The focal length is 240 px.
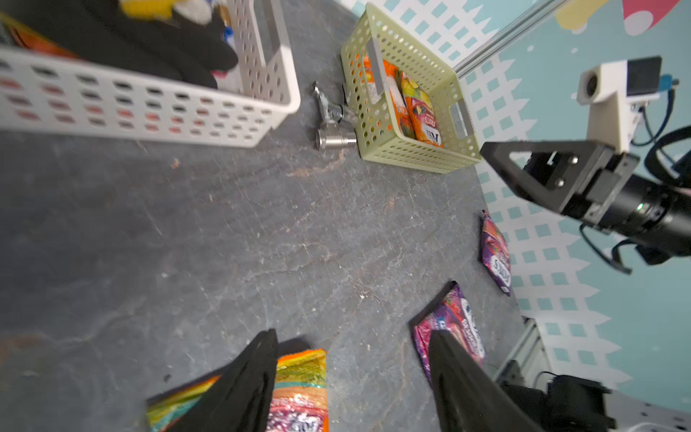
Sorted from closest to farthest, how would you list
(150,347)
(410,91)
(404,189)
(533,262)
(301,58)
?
(150,347) < (301,58) < (404,189) < (410,91) < (533,262)

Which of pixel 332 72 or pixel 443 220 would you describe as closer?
pixel 332 72

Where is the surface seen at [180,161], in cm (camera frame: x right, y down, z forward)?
(-15.2, -4.0, 21.7)

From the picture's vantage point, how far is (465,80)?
804 mm

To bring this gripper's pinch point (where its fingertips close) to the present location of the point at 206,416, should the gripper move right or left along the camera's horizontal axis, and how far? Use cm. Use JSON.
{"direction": "left", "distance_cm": 3.4}

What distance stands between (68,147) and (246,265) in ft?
0.493

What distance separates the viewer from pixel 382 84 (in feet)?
1.054

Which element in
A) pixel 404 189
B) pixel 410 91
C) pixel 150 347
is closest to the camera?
pixel 150 347

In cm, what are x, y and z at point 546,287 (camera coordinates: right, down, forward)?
(53.0, 19.8, 64.9)

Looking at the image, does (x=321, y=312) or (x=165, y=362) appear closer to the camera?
(x=165, y=362)

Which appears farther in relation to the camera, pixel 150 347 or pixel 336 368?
pixel 336 368

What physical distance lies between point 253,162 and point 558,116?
0.761 meters

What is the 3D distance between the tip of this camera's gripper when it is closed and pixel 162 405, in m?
0.166

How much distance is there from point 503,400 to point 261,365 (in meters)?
0.072

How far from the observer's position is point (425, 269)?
0.411 metres

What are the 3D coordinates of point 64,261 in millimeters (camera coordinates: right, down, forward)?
(-187, 32, 159)

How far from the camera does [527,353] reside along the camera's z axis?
0.573 meters

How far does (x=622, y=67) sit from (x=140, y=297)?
1.428ft

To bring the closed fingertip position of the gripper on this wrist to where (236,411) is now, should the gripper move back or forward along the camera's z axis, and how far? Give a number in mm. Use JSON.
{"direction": "back", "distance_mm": 29}

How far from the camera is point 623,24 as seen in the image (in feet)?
1.768

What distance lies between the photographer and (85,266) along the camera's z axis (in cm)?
16.4

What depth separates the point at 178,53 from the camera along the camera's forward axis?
0.556 ft

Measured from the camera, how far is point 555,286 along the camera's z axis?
0.634 metres

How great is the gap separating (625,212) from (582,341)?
582mm

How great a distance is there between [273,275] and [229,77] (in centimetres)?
20.8

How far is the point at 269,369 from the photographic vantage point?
0.295 feet

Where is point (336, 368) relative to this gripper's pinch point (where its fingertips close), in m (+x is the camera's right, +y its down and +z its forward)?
(-0.014, 0.110, 0.164)
